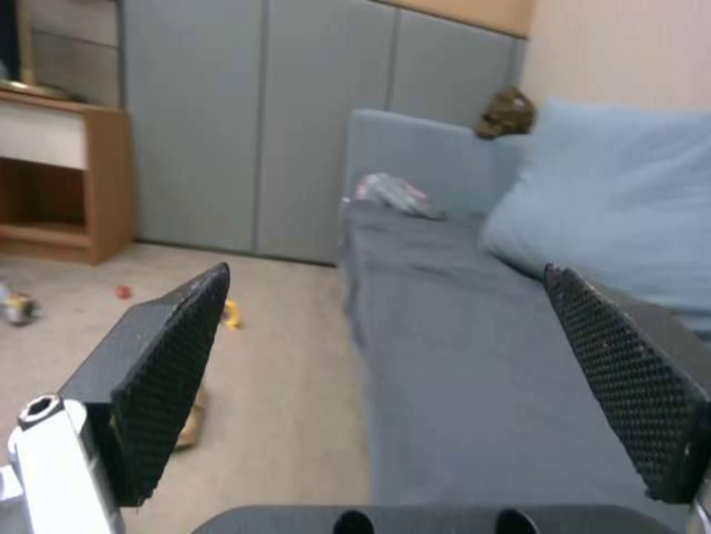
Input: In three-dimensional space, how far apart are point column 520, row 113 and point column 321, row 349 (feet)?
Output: around 3.7 feet
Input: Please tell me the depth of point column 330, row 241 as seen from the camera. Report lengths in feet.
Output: around 6.1 feet
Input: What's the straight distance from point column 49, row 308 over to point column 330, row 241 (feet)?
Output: around 3.7 feet
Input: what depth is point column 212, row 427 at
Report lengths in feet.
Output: around 2.5 feet
